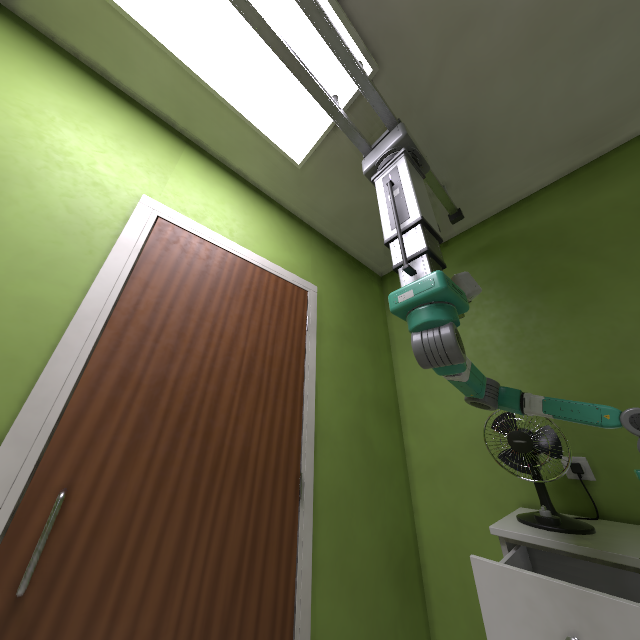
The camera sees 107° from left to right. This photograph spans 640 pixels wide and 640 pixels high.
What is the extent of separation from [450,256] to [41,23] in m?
2.299

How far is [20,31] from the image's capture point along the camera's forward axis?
86.5cm

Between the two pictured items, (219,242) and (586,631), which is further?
(219,242)

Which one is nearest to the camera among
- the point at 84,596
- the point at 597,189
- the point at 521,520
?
the point at 84,596

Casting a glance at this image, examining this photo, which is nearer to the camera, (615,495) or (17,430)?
(17,430)

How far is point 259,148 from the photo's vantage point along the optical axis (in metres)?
1.264

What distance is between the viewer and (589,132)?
3.882 ft

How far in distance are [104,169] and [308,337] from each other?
108.9cm

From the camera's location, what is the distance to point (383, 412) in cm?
153.8

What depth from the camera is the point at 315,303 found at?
1436mm

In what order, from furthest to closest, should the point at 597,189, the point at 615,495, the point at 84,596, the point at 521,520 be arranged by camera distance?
the point at 597,189 → the point at 615,495 → the point at 521,520 → the point at 84,596

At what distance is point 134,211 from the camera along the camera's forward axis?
2.973 feet

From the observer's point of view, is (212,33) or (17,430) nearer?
(17,430)

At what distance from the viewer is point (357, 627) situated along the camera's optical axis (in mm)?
947

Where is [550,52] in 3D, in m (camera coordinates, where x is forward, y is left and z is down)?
(0.944, -0.925, -1.074)

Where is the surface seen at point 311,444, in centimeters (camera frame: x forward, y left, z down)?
(107.9, 3.9, 57.1)

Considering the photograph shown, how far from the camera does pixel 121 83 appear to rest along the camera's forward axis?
1.040m

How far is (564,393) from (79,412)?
1850 mm

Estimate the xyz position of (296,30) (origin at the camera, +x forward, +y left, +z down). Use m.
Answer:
(0.878, 0.088, -1.081)

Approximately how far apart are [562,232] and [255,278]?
1.689 metres

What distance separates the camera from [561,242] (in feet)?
4.219

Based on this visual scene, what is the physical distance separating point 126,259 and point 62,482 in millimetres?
665

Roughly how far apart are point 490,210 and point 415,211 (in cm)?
118.7
